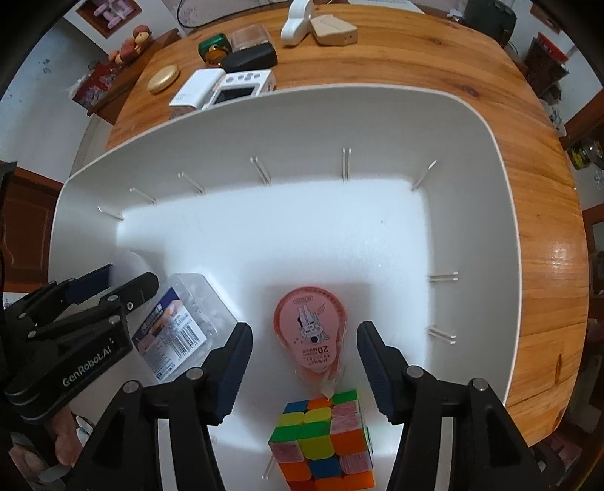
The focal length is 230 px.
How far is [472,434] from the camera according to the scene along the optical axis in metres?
0.04

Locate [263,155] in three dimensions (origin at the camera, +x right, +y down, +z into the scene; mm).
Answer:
(-26, -68, 130)

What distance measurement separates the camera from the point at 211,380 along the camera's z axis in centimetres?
7.3

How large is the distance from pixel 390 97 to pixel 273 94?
0.168 ft

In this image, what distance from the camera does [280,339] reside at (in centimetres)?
14.0

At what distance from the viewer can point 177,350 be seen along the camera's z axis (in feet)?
0.43

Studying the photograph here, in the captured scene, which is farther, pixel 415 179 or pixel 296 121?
pixel 415 179

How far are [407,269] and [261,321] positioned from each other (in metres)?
0.11

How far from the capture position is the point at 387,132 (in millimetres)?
104

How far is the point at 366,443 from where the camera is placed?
0.09 m

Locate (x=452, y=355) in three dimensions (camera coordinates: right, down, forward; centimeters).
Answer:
(8.5, 5.1, 10.9)

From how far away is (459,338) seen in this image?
10.4 centimetres

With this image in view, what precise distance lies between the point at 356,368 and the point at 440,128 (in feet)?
0.51

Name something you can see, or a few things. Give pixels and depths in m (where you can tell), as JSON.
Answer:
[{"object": "multicoloured puzzle cube", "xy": [323, 440], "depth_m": 0.096}, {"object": "white bin", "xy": [471, 234], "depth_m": 0.095}, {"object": "clear plastic box", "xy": [181, 324]}, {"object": "pink correction-tape dispenser", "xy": [310, 332], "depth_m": 0.136}]

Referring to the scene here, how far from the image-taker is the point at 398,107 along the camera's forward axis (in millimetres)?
83

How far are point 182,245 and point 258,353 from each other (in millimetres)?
104

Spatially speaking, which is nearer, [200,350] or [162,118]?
[200,350]

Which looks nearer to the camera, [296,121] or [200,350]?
[296,121]
